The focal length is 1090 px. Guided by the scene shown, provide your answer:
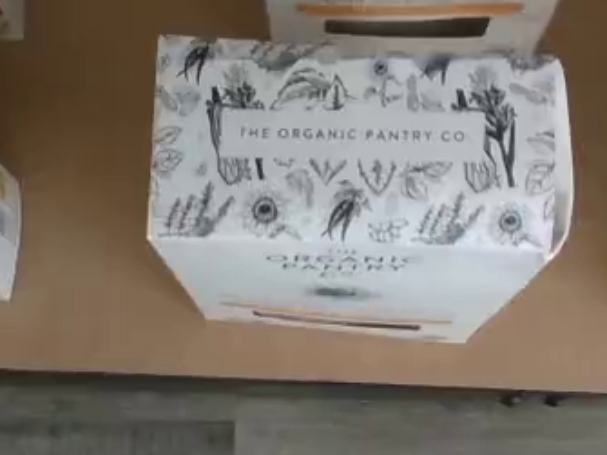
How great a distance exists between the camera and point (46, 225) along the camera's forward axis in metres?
0.510

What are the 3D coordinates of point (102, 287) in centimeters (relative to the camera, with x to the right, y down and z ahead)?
(-9.4, 2.8, 50.3)

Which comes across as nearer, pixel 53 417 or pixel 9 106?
pixel 9 106

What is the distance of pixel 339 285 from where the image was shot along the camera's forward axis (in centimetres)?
37.3

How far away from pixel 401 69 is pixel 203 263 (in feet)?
0.293

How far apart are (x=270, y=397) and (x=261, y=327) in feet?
0.265

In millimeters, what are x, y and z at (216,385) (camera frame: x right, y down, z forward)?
(-45, 82, 565)

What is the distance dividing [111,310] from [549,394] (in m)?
0.206

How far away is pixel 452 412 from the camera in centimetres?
56.1

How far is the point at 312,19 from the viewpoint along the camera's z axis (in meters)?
0.480

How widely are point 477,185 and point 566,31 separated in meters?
0.239

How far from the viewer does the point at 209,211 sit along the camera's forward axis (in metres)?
0.322

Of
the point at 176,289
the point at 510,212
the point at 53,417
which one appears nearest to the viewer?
the point at 510,212

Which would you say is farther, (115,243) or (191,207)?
(115,243)

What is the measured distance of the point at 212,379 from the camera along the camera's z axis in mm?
566

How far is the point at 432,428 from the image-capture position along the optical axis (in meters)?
0.559

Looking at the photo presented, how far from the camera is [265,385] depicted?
56.5 cm

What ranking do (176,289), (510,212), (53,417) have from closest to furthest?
(510,212) → (176,289) → (53,417)

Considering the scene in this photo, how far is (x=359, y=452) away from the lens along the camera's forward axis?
1.826 feet

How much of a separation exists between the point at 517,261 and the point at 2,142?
0.930ft

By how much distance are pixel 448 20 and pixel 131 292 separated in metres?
0.185

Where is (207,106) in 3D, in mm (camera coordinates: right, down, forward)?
(-29, -36, 327)
